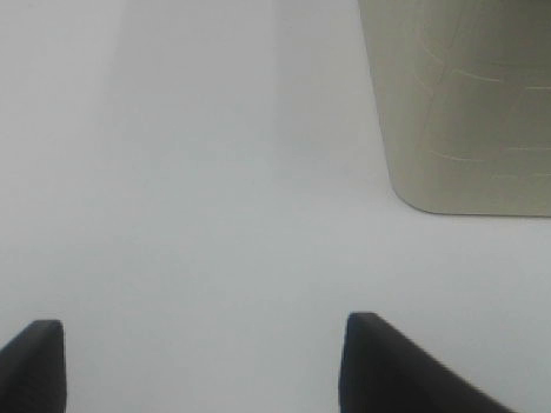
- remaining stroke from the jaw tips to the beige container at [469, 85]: 22.4 cm.
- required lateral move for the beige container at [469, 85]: Right.
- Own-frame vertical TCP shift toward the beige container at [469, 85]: Up.
